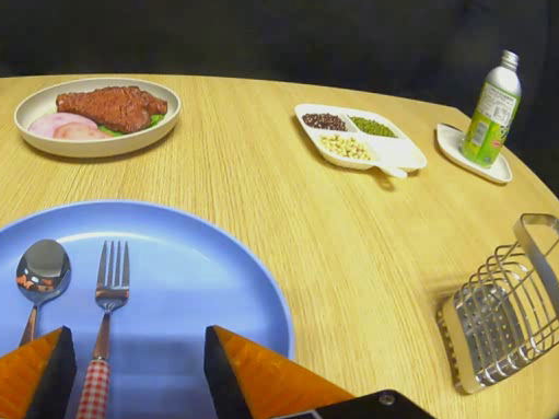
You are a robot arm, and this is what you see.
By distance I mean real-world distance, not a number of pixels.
(1) distance from the point at [188, 175] to the point at [165, 383]? Tell me briefly.
Solution: Roughly 22.9 cm.
(2) Give me the depth of the point at [339, 415]. Tell me briefly.
Solution: I'd say 8.0 cm.
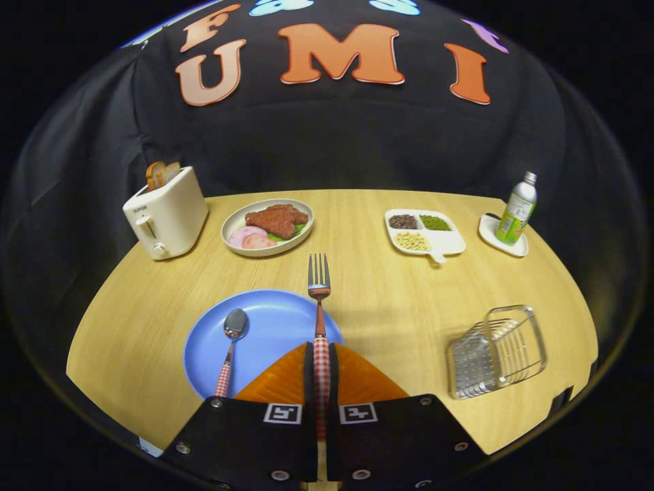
(3) distance from the point at [377, 108] to the point at [409, 163]? Tell me briefly.
Solution: Roughly 23.1 cm.
(4) Give me the depth of the point at [160, 294]. Tell me briefly.
Solution: I'd say 33.3 cm.
